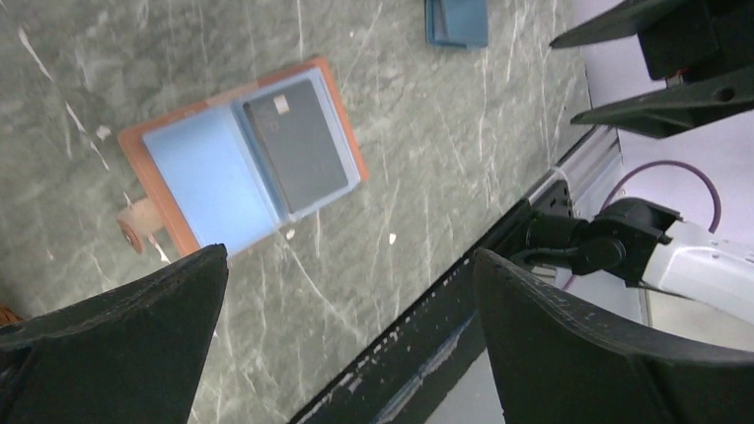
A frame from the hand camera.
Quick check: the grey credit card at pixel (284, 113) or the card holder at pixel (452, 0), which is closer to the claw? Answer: the grey credit card
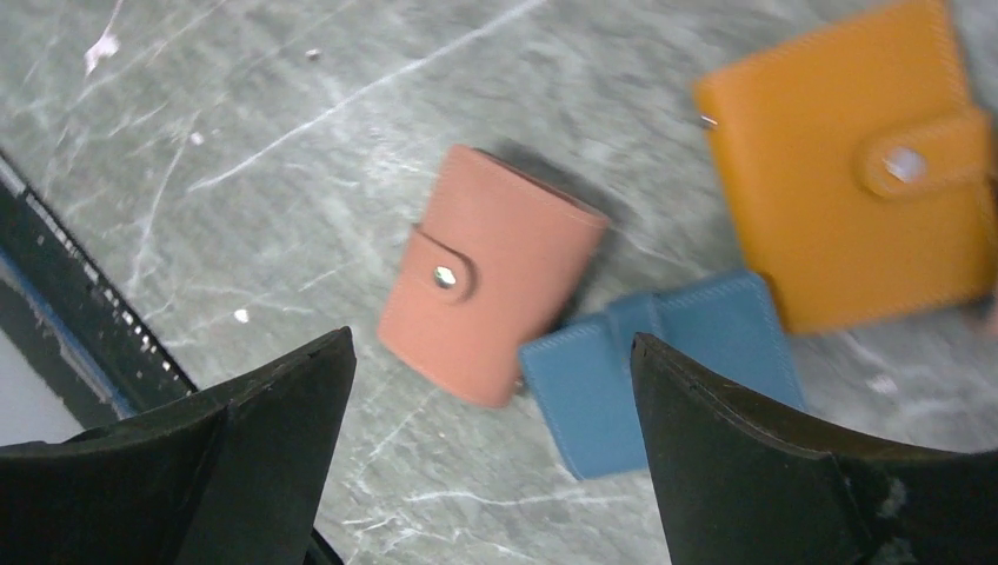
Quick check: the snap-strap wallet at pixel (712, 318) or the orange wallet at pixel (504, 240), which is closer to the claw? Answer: the orange wallet
